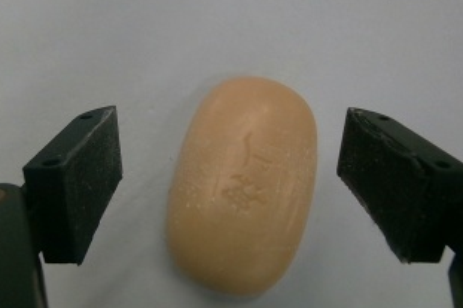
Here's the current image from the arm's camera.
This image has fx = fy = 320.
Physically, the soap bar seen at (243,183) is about 9 centimetres in length.
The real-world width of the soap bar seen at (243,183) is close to 6 centimetres.
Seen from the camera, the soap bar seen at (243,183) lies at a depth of 13 centimetres.
